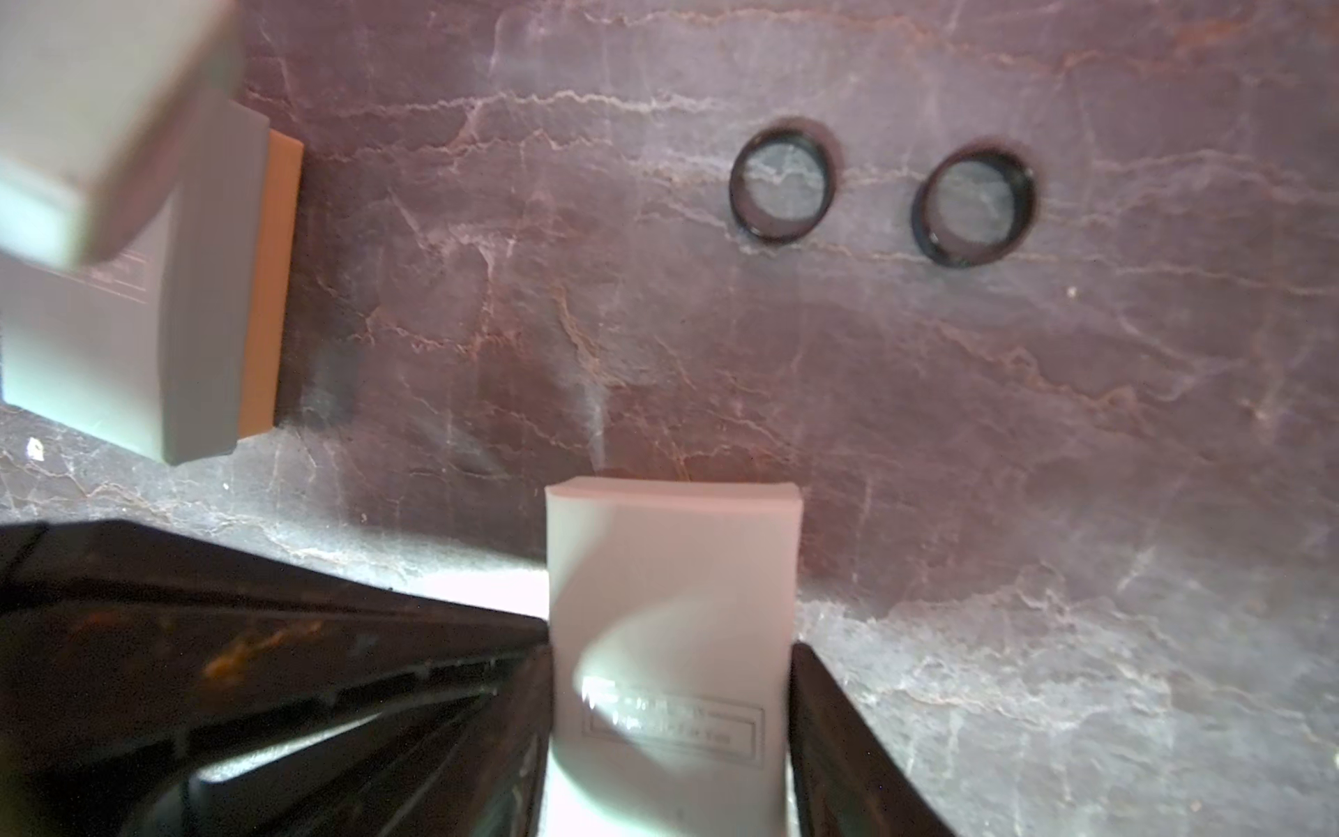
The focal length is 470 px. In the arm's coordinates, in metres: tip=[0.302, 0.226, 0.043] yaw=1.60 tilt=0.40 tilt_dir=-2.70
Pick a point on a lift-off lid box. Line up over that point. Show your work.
Lift-off lid box: pixel (674, 552)
Spot straight below the gripper: (663, 677)
Gap right in the image ≈ 0.003 m
Gap up in the image ≈ 0.026 m
Image right, in the arm's axes = (cos(yaw), sin(yaw)) = (cos(1.60), sin(1.60)) = (-0.029, 1.000)
Image up, in the arm's axes = (-sin(yaw), cos(yaw)) = (-1.000, -0.029)
Move = gap right × image right + gap up × image up = 0.003 × (-0.029, 1.000) + 0.026 × (-1.000, -0.029) = (-0.026, 0.002) m
New position = tip + move = (0.302, 0.226) + (-0.026, 0.002) = (0.276, 0.228) m
Distance to move = √((-0.026)² + 0.002²) = 0.026 m
Lined up before moving (within 0.02 m)? 0.026 ≥ 0.02, so no
